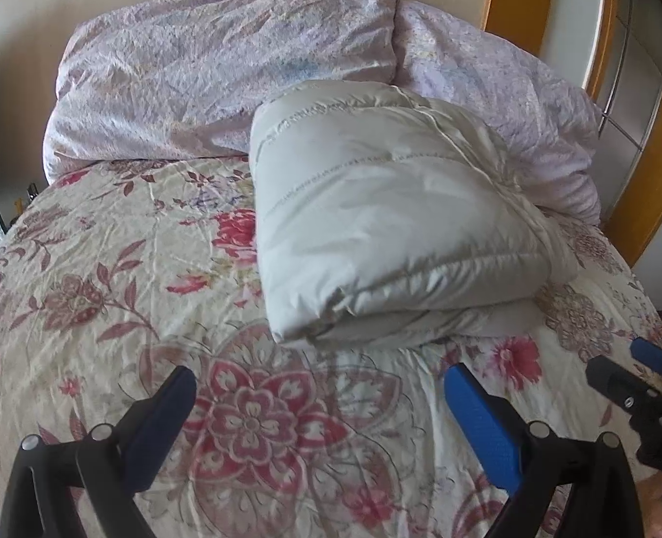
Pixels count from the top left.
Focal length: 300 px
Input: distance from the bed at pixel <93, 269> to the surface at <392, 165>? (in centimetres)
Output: approx. 28.6 cm
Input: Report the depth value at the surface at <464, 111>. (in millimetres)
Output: approx. 297 mm
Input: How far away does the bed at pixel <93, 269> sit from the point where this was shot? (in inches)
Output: approx. 9.0 in
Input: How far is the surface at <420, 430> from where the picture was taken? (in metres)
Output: approx. 0.171 m
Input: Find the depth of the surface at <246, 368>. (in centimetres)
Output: approx. 19.0 cm
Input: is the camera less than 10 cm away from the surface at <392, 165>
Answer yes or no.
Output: no
